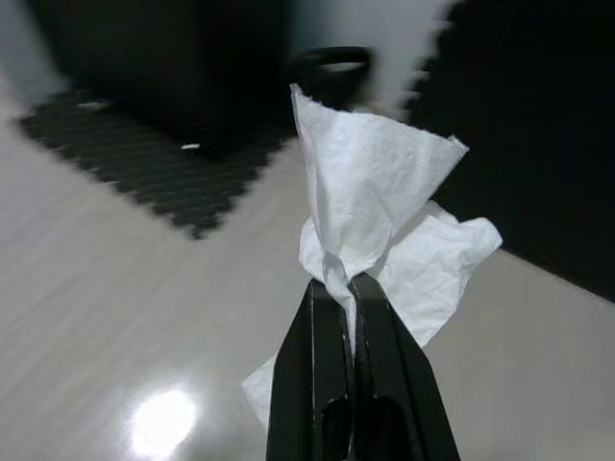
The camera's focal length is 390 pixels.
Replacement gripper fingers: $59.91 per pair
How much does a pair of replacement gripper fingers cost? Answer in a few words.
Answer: $59.91 per pair
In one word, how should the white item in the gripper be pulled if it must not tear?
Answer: Gently
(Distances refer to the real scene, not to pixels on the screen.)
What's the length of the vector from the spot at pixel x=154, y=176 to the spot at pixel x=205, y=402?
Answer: 52.3 centimetres
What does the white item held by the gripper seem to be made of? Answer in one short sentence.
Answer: It seems to be made of thin, soft paper.
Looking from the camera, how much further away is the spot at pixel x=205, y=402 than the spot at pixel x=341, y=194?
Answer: 64.9 centimetres
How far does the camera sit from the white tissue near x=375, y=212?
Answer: 10.3 centimetres
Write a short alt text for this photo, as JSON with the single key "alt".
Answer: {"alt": "A black gripper holding a crumpled white tissue above a pale, shiny floor"}
